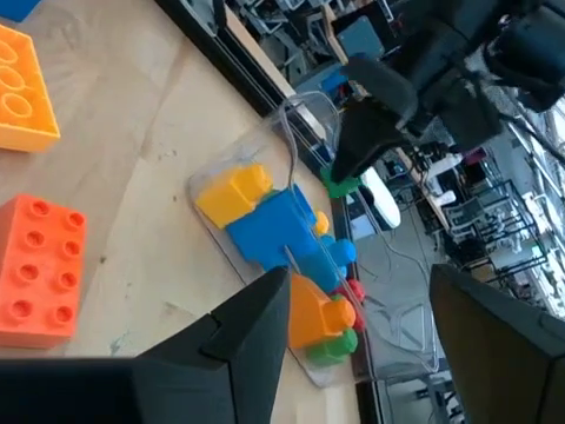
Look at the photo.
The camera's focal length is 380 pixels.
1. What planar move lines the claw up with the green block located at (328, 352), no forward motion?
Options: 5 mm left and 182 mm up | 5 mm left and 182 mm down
5 mm left and 182 mm down
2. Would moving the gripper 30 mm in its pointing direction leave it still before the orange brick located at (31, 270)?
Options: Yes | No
Yes
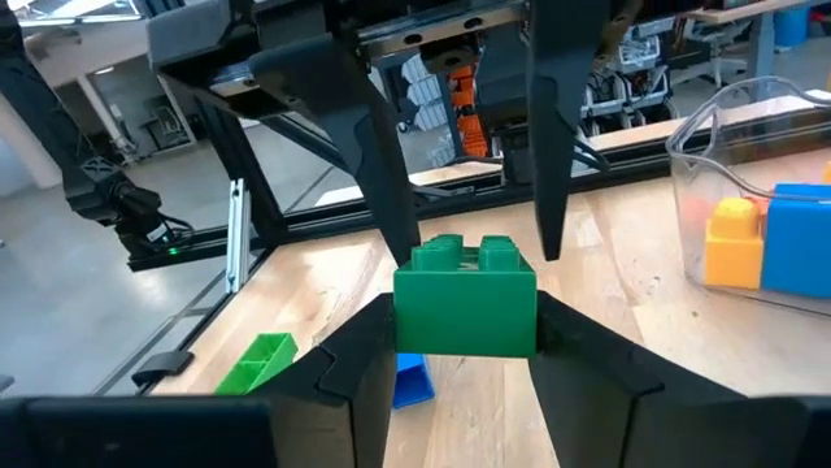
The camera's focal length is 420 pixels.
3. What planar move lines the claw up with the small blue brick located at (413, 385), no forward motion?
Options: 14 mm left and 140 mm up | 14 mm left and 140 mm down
14 mm left and 140 mm down
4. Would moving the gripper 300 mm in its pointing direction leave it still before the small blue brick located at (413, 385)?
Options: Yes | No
No
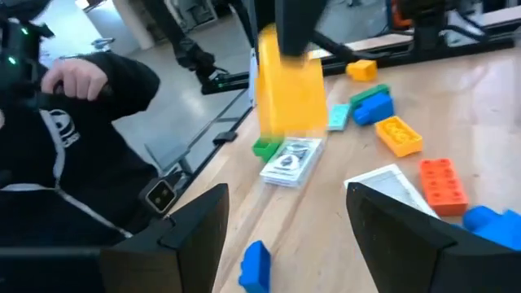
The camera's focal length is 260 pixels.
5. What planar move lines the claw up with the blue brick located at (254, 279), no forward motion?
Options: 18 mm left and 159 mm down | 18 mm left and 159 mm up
18 mm left and 159 mm down
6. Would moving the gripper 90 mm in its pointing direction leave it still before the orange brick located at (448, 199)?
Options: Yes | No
Yes
